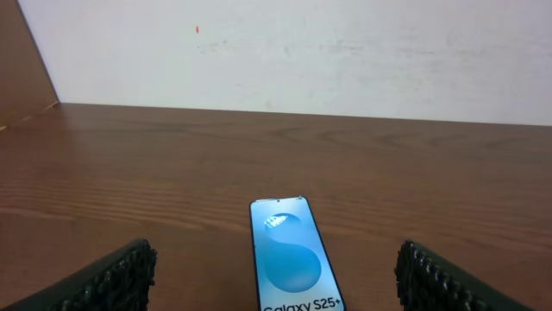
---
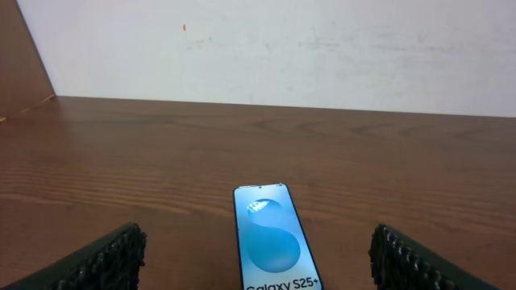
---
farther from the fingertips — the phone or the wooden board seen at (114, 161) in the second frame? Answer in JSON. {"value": "wooden board"}
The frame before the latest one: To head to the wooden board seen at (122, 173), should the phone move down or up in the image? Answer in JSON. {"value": "up"}
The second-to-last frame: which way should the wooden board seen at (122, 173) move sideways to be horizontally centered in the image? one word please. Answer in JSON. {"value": "right"}
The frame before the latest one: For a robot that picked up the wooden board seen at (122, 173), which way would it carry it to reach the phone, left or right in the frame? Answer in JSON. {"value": "right"}
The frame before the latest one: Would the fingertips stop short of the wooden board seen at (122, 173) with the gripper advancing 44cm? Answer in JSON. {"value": false}
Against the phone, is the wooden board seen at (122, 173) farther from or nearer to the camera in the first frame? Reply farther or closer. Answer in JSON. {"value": "farther"}
